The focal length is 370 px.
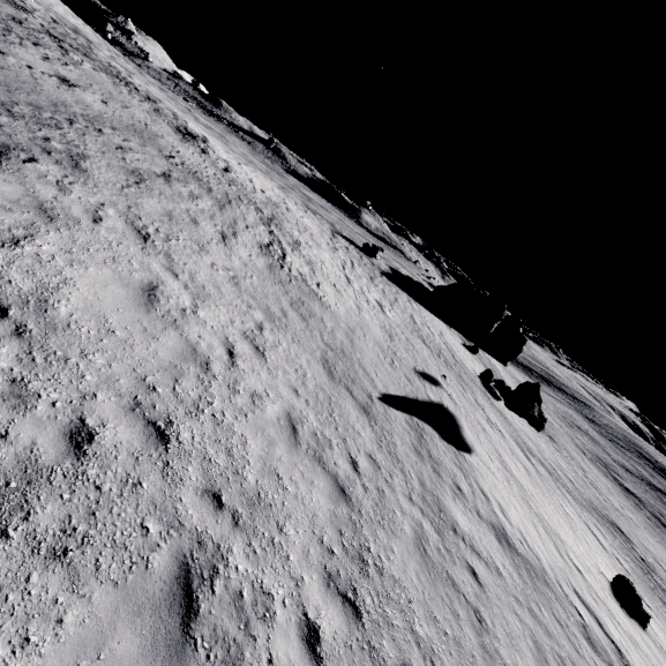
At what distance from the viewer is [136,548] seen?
4387mm

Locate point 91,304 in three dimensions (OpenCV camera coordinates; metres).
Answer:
(-4.30, -0.50, 6.75)

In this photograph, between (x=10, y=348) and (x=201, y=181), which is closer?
(x=10, y=348)

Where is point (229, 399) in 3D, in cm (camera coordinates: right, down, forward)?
(-206, 135, 740)

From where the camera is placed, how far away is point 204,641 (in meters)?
4.14

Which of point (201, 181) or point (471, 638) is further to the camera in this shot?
point (201, 181)

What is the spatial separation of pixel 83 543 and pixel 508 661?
28.2 ft

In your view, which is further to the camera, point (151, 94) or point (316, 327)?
point (151, 94)

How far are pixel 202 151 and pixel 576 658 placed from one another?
26.3m

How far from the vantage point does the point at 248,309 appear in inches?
432

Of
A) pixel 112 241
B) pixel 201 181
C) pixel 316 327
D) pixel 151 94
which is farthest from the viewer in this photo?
pixel 151 94

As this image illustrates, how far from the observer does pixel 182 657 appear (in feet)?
12.8

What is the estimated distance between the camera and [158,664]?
12.3 feet

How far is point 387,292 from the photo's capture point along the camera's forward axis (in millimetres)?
29711

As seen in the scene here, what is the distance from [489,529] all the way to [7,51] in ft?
70.8

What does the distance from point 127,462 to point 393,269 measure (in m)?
43.0

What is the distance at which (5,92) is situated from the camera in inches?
394

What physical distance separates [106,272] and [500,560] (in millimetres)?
12744

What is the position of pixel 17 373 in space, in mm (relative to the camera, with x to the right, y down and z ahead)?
(-4171, 545, 5016)

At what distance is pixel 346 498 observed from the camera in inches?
305

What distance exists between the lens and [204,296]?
972 cm

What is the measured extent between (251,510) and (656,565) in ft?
129

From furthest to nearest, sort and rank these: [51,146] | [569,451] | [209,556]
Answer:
1. [569,451]
2. [51,146]
3. [209,556]
